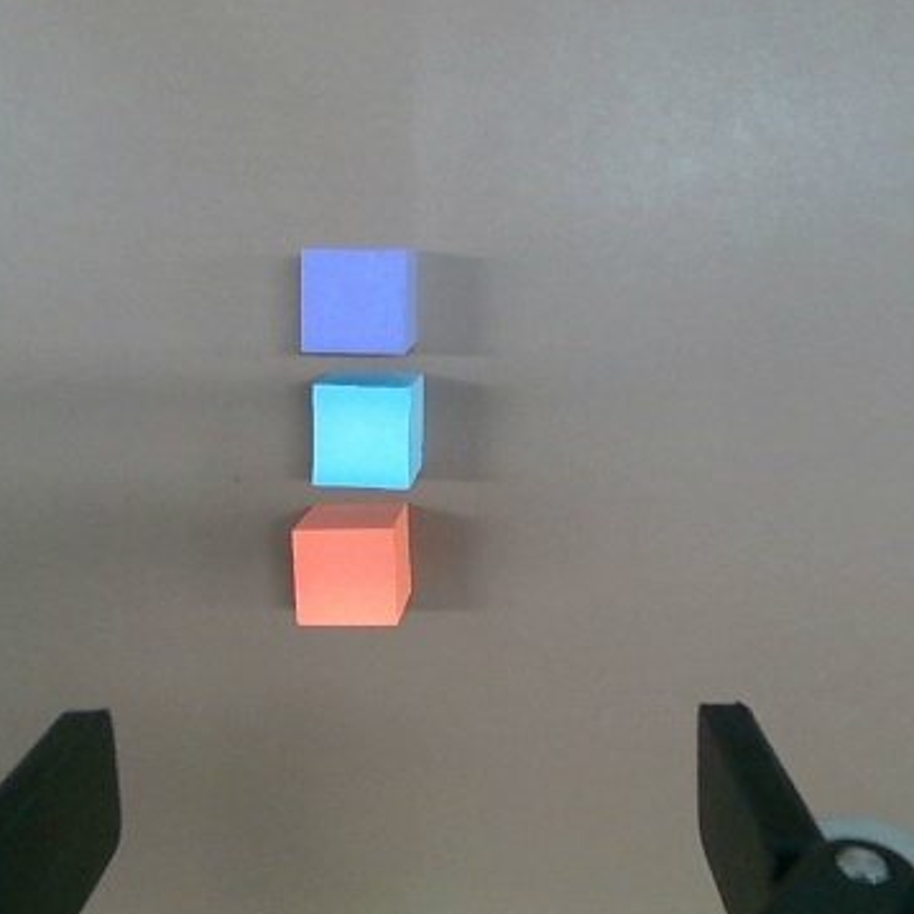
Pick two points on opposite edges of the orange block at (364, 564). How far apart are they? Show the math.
Physical size ≈ 7.3 cm
Edges: (292, 564), (412, 564)
Size in pixels = 412 − 292 = 120 px
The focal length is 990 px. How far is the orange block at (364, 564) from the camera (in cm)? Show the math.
Distance = focal length × physical size ÷ size in pixels = 990 × 7.3 ÷ 120 = 60.2 cm
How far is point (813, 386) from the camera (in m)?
0.619
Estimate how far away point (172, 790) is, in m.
0.690
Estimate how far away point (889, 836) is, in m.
0.652
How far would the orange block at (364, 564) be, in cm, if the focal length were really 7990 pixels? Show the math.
Distance = focal length × physical size ÷ size in pixels = 7990 × 7.3 ÷ 120 = 486.1 cm
